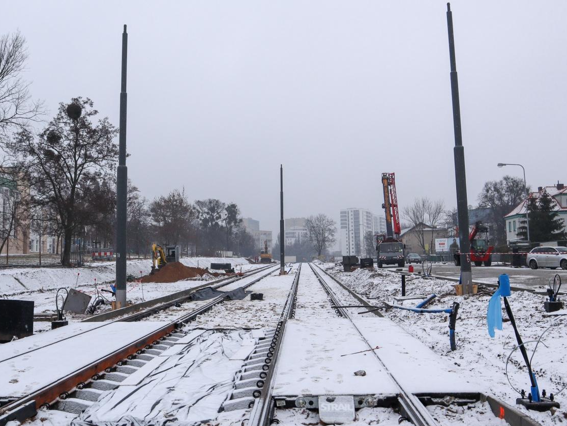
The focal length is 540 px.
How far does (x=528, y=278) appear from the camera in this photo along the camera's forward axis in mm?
21749

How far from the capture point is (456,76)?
14.4 meters

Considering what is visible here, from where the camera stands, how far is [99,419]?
5.17 metres

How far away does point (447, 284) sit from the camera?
1861 centimetres

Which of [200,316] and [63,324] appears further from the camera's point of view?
[200,316]

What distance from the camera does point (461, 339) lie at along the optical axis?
945 centimetres

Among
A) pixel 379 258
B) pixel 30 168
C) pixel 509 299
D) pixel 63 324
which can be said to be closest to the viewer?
pixel 63 324

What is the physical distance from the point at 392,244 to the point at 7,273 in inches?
1088

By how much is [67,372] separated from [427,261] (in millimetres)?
52727

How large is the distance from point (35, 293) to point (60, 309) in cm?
792

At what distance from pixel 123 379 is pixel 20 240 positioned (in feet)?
249

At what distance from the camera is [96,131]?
115ft

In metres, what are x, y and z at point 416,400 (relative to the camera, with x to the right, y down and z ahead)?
(1.32, 1.86, 5.45)

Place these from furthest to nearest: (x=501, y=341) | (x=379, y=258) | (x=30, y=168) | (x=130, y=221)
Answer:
1. (x=130, y=221)
2. (x=379, y=258)
3. (x=30, y=168)
4. (x=501, y=341)

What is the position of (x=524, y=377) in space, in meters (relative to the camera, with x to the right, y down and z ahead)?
(2.87, 1.96, 6.61)

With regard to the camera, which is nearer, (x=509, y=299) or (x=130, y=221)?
(x=509, y=299)

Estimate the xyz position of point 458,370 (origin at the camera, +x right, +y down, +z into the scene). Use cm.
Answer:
(223, 200, 702)

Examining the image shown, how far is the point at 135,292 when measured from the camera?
21.5 metres

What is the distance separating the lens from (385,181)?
147 ft

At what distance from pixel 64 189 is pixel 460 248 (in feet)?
90.5

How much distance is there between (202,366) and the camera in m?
7.53

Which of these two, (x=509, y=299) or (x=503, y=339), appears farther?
(x=509, y=299)

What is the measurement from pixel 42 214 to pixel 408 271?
76.7 feet
